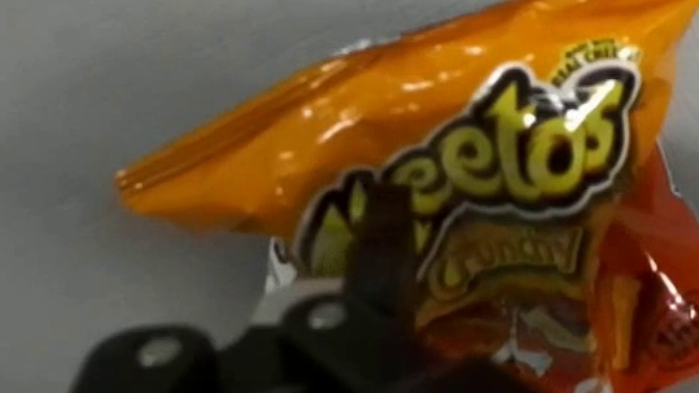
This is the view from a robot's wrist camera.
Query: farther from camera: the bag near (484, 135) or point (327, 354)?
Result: bag near (484, 135)
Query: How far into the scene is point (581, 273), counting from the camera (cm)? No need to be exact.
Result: 17
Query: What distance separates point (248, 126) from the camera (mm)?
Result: 170
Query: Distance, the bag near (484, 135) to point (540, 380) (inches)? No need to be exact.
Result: 2
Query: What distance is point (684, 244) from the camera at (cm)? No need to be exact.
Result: 19
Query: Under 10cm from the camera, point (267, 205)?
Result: No.
